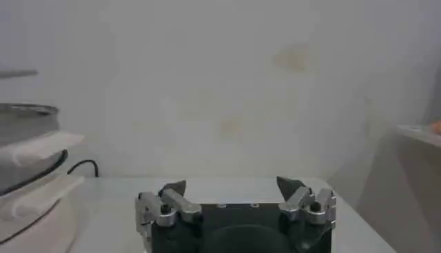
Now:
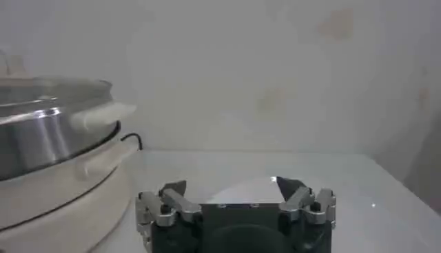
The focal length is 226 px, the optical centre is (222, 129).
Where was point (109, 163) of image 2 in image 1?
[45, 201]
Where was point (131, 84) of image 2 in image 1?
[87, 108]
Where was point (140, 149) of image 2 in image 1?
[96, 176]
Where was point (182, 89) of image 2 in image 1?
[141, 114]
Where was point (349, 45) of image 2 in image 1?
[302, 78]
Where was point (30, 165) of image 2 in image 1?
out of view
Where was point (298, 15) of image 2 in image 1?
[254, 48]
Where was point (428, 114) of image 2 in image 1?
[371, 141]
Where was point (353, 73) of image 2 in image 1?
[306, 103]
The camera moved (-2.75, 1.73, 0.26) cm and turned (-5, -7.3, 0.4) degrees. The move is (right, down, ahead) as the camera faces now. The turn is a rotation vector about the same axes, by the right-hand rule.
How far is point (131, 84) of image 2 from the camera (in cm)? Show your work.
In image 1: (87, 108)
Lens distortion: small
Corrected for the turn = (87, 108) rotated by (5, 7.3, -0.4) degrees = (122, 91)
Disparity in x = 122 - 131 = -9 px, too small to triangulate
Depth ~ 60.5 cm
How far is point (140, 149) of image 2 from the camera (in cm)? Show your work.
In image 1: (96, 176)
Lens distortion: small
Corrected for the turn = (96, 176) rotated by (5, 7.3, -0.4) degrees = (133, 154)
Disparity in x = 133 - 140 = -7 px, too small to triangulate
Depth ~ 66.4 cm
